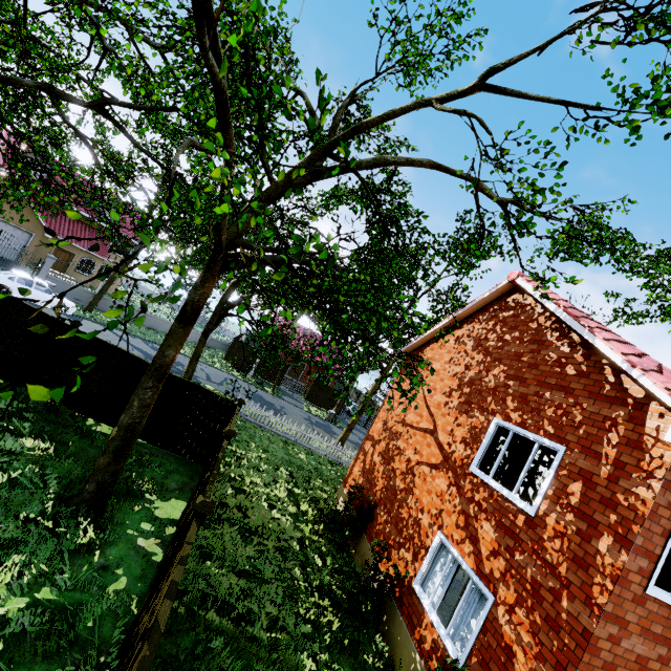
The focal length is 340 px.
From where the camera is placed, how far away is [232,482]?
1094cm

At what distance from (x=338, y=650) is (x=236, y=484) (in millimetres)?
5609

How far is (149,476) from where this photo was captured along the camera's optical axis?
31.0 feet

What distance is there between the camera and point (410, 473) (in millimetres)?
10156

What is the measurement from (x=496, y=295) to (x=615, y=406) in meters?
5.30

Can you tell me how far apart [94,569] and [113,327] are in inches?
269

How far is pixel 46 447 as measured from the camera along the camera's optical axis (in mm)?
8328

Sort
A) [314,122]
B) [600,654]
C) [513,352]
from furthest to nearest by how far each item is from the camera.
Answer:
[513,352], [600,654], [314,122]

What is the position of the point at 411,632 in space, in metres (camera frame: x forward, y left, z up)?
(7.29, -1.65, -6.46)

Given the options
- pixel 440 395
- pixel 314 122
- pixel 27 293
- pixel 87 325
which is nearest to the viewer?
pixel 27 293

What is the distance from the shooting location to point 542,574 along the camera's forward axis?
5527mm

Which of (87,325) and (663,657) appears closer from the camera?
(663,657)

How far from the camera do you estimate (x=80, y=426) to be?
34.0 ft

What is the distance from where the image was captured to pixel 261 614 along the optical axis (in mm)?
6703

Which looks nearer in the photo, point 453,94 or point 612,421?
point 612,421

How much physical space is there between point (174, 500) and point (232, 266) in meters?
7.89

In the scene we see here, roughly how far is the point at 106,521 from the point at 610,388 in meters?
10.2

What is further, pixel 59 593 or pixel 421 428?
pixel 421 428

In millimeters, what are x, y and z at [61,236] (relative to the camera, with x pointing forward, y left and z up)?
(29625, 24209, 8749)

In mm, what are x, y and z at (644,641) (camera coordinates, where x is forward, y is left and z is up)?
(4762, -4382, -4338)

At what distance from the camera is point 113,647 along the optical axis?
5000 mm

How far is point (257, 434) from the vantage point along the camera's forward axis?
17.3 metres

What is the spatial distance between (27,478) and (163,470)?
3.24 metres
